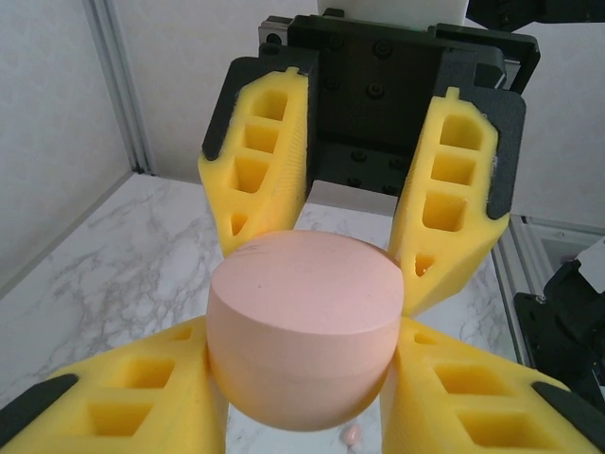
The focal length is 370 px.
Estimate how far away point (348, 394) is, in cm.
6.4
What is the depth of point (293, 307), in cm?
6.5
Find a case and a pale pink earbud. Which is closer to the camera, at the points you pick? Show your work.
Case: at (302, 331), depth ≈ 5.9 cm
Pale pink earbud: at (350, 436), depth ≈ 39.3 cm
Comparison: 5.9 < 39.3
Closer to the camera: case
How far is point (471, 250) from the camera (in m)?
0.09
